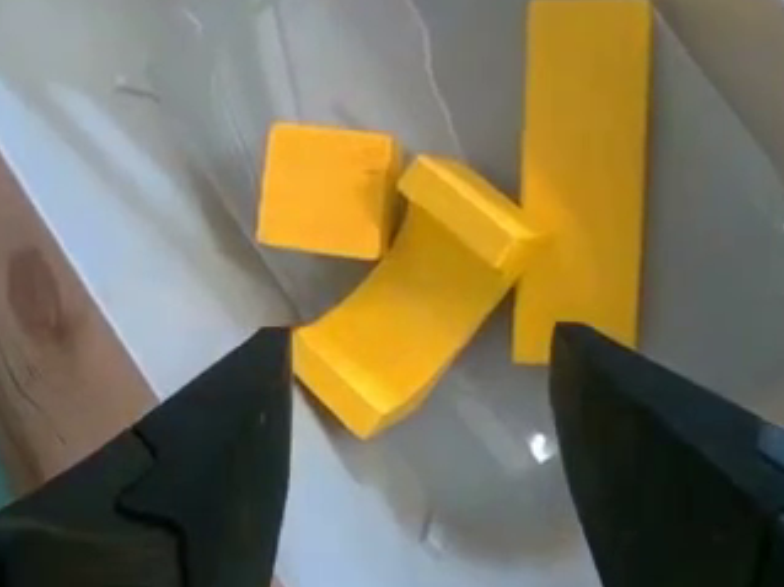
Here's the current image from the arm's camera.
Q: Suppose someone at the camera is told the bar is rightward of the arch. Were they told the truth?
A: yes
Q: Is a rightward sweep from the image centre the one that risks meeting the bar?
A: yes
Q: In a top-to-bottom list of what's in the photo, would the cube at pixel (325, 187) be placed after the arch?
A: no
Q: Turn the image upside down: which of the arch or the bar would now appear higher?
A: the arch
